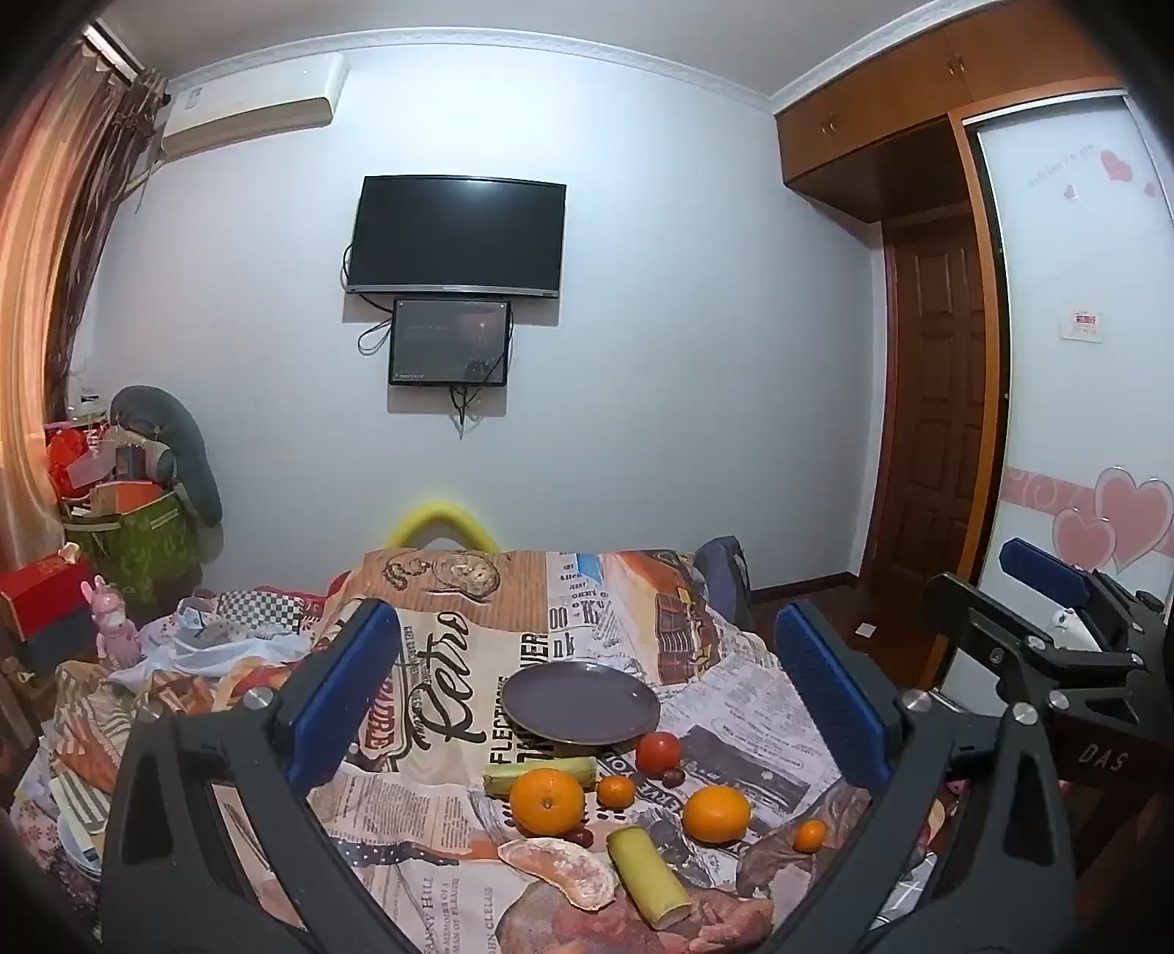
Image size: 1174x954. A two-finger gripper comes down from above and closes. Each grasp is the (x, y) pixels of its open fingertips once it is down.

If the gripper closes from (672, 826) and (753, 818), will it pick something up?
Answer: Yes

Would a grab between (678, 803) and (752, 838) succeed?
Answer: Yes

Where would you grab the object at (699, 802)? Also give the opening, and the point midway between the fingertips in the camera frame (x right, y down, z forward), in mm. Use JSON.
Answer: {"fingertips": [[672, 808], [756, 831]], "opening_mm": 86, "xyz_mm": [118, 326, 318]}

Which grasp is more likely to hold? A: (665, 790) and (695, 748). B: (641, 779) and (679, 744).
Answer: B

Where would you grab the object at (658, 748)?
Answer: [[638, 782], [683, 743]]

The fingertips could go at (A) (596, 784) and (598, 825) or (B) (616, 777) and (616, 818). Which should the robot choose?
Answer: B

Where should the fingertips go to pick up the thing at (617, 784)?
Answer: [[589, 796], [639, 794]]

